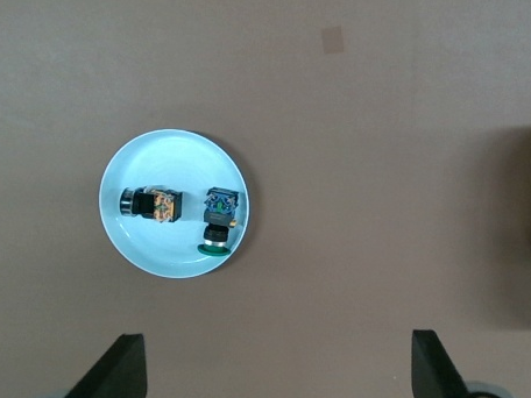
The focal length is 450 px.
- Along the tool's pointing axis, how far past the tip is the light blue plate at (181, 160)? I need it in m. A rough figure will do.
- approx. 0.40 meters
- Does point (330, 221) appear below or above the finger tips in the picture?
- above
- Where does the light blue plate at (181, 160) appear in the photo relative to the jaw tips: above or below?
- above
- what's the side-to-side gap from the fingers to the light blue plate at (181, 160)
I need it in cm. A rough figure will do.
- left 15 centimeters
